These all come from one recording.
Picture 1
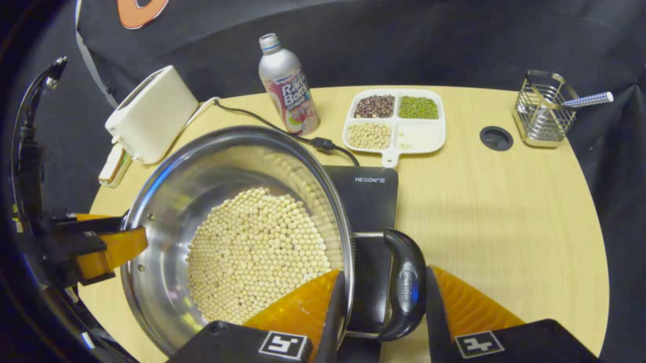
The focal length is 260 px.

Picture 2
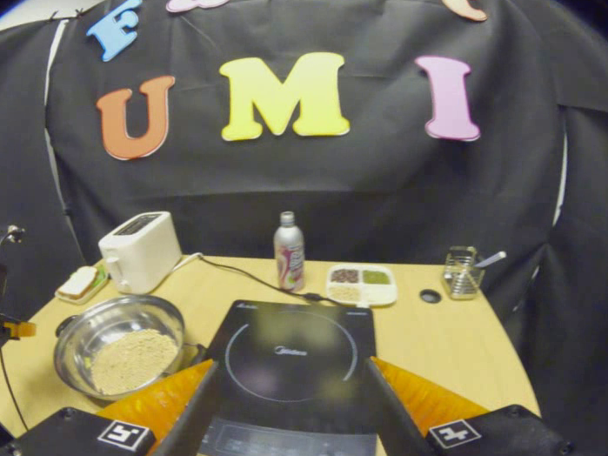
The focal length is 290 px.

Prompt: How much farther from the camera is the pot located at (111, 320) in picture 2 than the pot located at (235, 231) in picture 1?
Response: 18 cm

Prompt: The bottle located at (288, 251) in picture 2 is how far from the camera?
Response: 58 cm

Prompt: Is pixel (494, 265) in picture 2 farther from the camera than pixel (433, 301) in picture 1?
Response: yes

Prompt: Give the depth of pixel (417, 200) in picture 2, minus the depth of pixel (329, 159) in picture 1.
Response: 36 cm

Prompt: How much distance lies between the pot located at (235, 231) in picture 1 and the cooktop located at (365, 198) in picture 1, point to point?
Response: 14 cm

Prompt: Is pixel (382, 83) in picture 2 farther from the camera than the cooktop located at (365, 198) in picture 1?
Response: yes

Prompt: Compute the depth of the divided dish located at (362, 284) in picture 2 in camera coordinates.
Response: 61 cm

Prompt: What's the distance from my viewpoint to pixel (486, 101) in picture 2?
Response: 58 cm

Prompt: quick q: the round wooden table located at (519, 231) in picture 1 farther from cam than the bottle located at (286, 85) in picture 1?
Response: no

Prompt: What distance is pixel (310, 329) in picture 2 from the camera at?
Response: 43 cm

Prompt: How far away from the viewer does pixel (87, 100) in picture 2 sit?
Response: 67 cm

